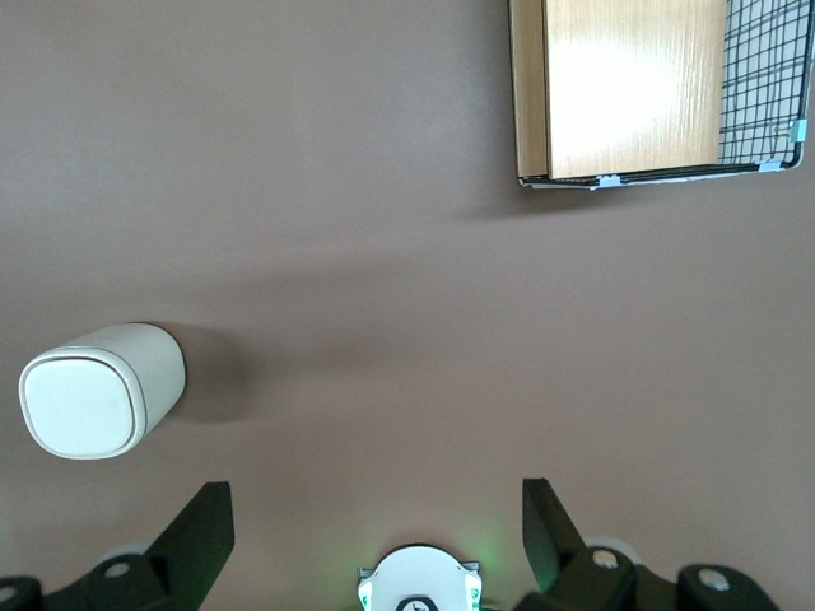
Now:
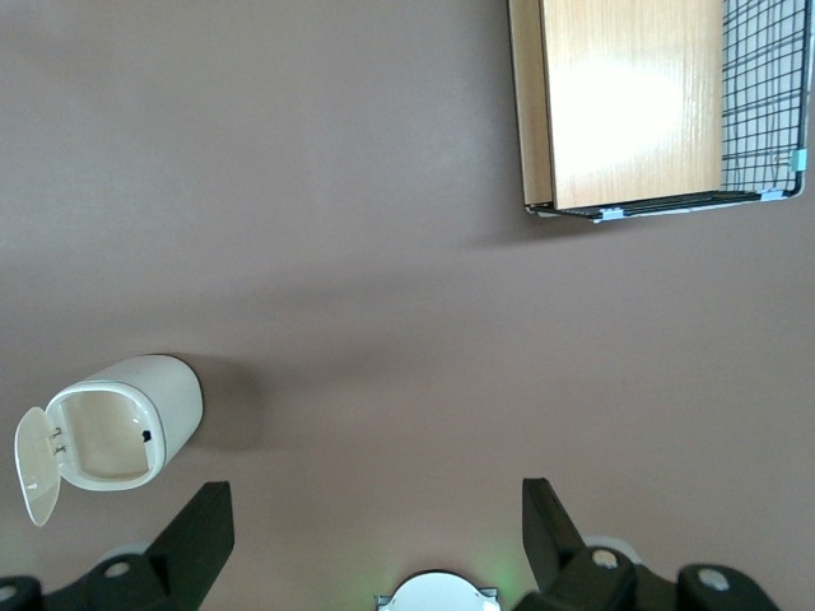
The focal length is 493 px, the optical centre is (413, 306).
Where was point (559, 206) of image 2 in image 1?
[554, 176]
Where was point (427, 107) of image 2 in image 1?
[421, 73]
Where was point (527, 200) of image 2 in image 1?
[521, 173]
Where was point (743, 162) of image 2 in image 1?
[741, 134]
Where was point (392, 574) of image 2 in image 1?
[375, 547]
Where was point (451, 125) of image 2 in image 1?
[445, 93]
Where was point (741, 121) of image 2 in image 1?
[741, 92]
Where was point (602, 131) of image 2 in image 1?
[601, 99]
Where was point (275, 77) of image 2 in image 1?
[264, 36]
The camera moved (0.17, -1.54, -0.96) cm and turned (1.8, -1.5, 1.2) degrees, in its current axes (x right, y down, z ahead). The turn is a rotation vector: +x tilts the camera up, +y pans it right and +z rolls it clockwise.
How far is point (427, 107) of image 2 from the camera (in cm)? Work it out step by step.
Match in image 1: (421, 73)
Lens distortion: small
Without the rotation = (421, 73) rotated by (-1.8, 1.5, -1.2) degrees = (429, 91)
Disparity in y = 91 - 107 = -16 px
Pixels from centre = 91 - 306 = -215 px
Depth = (focal length * move down - pixels from centre * move ahead) / disparity = (493 * (-1.54) - (-215) * (-0.96)) / (-16) = (-759.22 - 206.4) / (-16) = -965.62 / (-16) = 60.4 cm
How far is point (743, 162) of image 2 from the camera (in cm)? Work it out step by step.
Match in image 1: (741, 134)
Lens distortion: small
Without the rotation = (741, 134) rotated by (-1.8, 1.5, -1.2) degrees = (753, 141)
Disparity in y = 141 - 162 = -21 px
Pixels from centre = 141 - 306 = -165 px
Depth = (focal length * move down - pixels from centre * move ahead) / disparity = (493 * (-1.54) - (-165) * (-0.96)) / (-21) = (-759.22 - 158.4) / (-21) = -917.62 / (-21) = 43.7 cm
